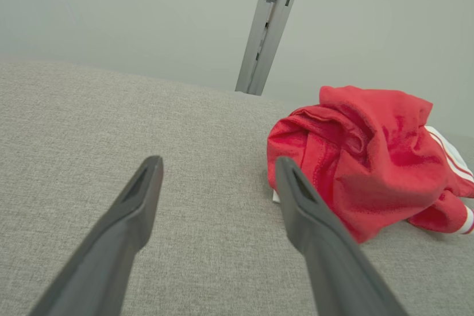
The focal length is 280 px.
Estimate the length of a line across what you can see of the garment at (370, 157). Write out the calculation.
Actual size ~ 11.1 cm
Edges: (365, 89), (377, 233)
Size in pixels = sqrt((377 - 365)**2 + (233 - 89)**2) = 144 px
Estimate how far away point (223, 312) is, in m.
0.165
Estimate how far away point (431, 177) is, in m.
0.197
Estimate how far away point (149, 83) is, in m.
0.397
